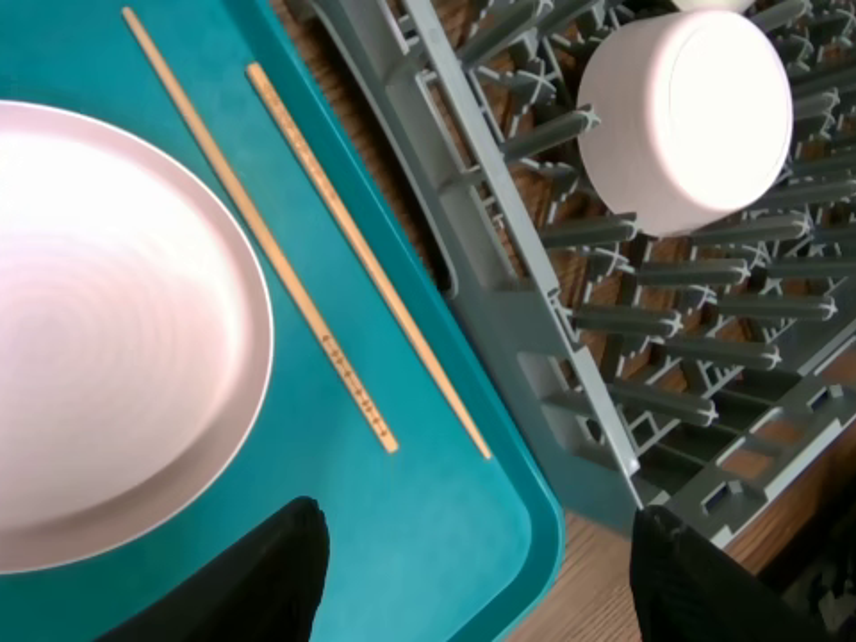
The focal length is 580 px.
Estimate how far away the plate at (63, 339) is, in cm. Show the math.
Real size ~ 18.0 cm
Edges: (90, 120), (90, 557)
Size in pixels = 557 - 120 = 437 px
Depth = focal length * real size / size in pixels = 580 * 18.0 / 437 = 23.9 cm
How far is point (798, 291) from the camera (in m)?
0.431
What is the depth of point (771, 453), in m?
0.324
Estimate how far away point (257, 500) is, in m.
0.287
